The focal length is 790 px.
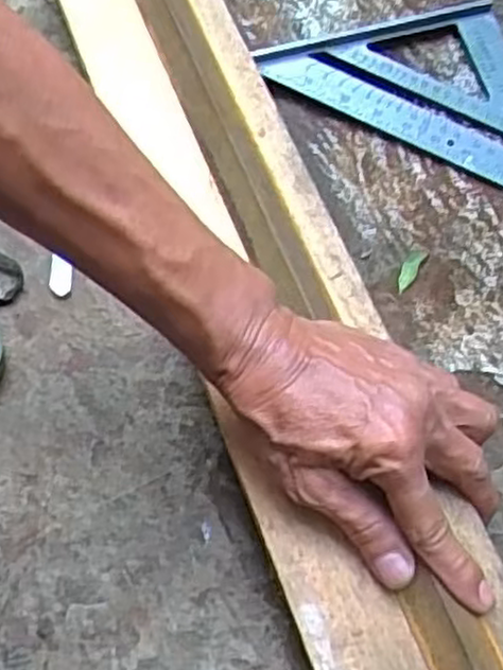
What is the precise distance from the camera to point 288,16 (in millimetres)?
565

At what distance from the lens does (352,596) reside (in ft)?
1.24

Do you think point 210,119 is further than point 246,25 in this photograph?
No

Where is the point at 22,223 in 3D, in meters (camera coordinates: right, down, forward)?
(-0.091, -0.045, 0.316)

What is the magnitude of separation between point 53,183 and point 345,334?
0.522ft

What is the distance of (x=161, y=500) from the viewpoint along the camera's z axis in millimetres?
435

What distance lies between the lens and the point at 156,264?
32.2 cm

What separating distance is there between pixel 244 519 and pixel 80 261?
0.18 m

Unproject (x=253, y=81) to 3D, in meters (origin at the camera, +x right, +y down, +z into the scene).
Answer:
(0.001, -0.161, 0.498)

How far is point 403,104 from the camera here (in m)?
0.52

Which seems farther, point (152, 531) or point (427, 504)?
point (152, 531)

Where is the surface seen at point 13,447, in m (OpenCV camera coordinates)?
(-0.133, 0.063, 0.448)

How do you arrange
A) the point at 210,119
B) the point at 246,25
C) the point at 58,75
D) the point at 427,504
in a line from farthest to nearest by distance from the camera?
1. the point at 246,25
2. the point at 210,119
3. the point at 427,504
4. the point at 58,75

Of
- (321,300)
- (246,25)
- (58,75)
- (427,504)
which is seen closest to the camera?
(58,75)

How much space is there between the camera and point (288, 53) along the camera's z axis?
53.7cm

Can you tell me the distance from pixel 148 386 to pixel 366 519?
0.16 m

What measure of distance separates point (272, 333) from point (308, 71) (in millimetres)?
252

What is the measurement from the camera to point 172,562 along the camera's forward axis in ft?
1.38

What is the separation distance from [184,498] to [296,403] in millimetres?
119

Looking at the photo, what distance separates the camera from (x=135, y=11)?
0.51 m

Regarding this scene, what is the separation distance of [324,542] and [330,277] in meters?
0.14

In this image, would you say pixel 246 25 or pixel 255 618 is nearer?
pixel 255 618

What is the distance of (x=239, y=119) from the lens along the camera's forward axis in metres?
0.48
